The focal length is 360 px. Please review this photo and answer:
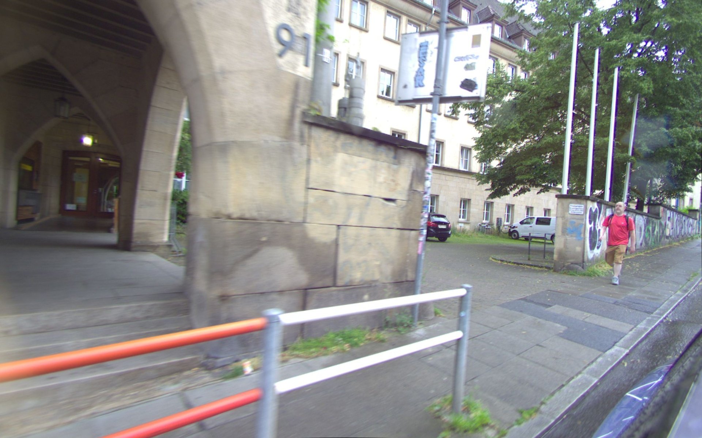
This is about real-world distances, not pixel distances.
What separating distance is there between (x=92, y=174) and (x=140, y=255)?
11.1m

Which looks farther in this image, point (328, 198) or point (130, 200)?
point (130, 200)

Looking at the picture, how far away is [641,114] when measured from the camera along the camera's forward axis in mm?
14398

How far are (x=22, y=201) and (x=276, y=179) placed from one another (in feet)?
37.5

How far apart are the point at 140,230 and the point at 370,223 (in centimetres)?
488

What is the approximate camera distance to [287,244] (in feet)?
10.9

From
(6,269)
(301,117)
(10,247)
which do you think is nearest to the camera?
(301,117)

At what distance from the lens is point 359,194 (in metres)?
3.90

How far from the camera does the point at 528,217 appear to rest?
91.0 ft

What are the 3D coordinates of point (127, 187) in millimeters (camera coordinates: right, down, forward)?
(-4119, -507, 6841)

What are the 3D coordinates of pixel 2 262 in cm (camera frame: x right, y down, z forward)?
(-425, 57, 449)

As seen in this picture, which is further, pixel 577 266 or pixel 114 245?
pixel 577 266

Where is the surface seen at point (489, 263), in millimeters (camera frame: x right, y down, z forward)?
(4025, 1323, 10239)

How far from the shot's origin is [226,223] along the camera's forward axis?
300cm

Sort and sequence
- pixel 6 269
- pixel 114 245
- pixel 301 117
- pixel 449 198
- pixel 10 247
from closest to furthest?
pixel 301 117 < pixel 6 269 < pixel 10 247 < pixel 114 245 < pixel 449 198

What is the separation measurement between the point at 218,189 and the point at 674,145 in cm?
1826

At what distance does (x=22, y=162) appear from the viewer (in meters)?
10.7

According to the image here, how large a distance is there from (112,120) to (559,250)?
1029cm

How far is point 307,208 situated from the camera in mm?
3495

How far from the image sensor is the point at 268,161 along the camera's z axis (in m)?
3.21

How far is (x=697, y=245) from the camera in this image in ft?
54.3

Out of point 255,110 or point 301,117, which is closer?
point 255,110

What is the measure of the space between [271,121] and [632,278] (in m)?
9.08
